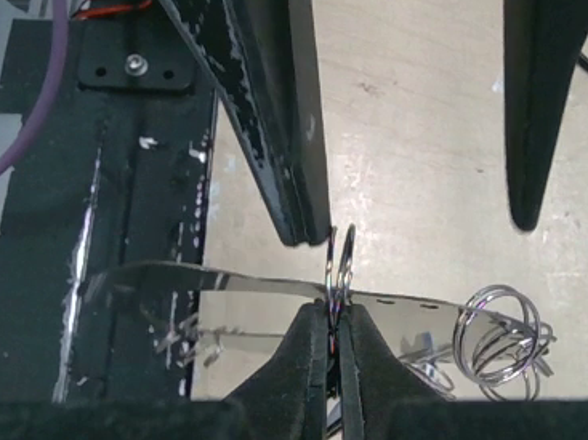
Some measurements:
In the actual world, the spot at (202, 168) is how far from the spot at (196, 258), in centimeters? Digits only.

5.3

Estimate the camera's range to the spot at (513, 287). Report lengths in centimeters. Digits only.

38.5

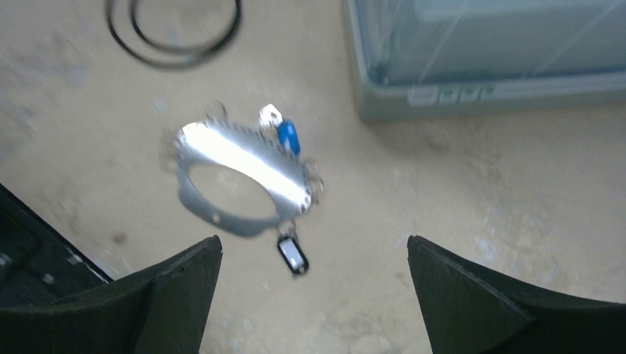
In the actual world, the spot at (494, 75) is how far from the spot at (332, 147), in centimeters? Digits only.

18.2

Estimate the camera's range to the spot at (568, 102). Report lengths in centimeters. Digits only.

38.6

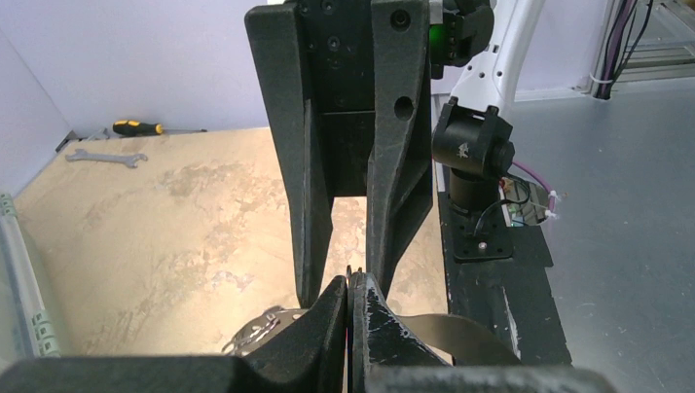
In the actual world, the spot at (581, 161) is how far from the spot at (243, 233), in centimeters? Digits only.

49.2

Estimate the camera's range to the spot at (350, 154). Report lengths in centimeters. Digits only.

20.3

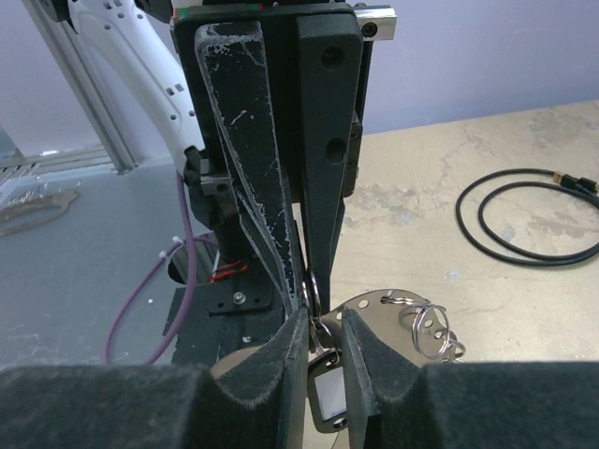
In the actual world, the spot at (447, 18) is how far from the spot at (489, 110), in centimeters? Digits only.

17.6

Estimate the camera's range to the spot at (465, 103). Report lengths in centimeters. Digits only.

66.8

